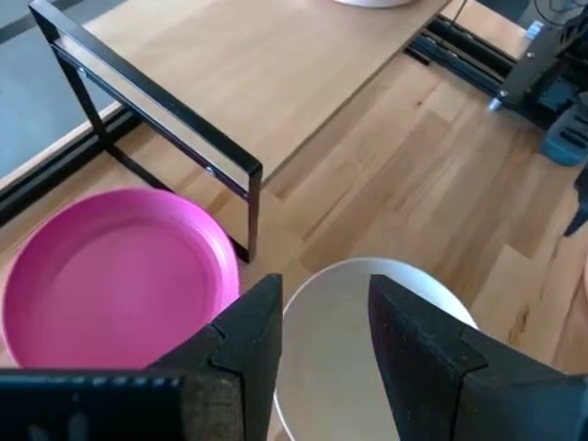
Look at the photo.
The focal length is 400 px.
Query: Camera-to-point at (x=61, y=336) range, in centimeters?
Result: 33.6 cm
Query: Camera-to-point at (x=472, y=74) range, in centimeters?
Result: 55.8 cm
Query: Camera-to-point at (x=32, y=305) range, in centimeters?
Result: 33.9 cm
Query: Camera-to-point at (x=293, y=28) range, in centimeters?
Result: 34.3 cm
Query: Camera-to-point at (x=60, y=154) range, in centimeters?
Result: 40.2 cm
